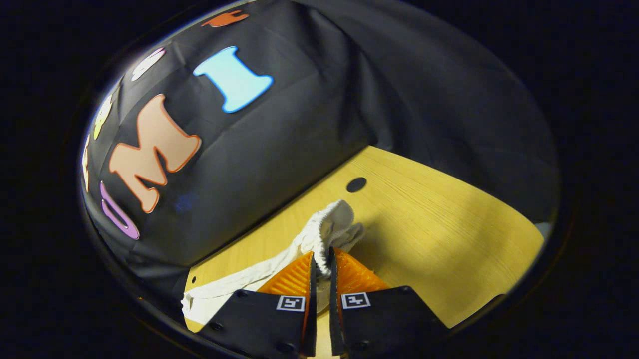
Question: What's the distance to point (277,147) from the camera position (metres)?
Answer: 0.399 metres.

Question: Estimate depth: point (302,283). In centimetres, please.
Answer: 8.2 centimetres.

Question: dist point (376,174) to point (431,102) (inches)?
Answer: 14.2 inches.

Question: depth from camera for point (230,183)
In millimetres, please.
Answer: 396 millimetres.

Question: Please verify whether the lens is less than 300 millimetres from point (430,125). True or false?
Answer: False.

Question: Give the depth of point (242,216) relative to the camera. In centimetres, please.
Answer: 44.9 centimetres.

